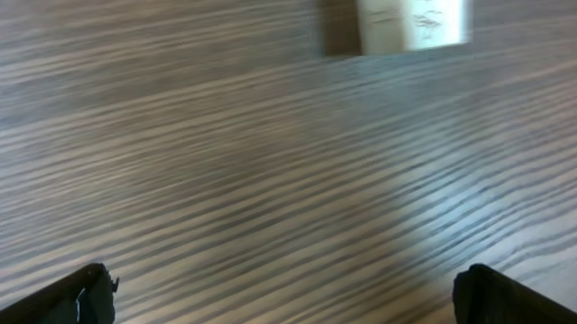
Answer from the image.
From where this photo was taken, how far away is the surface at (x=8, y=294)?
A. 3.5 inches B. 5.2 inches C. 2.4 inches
B.
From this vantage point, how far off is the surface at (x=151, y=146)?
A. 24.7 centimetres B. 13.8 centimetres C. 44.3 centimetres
B.
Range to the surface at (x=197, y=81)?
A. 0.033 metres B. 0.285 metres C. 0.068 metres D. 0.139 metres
D.
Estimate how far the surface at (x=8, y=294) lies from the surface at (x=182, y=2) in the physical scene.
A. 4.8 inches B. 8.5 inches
A.
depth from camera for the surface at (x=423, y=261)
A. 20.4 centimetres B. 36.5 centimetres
A.
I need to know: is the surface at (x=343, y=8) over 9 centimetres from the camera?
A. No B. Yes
B.
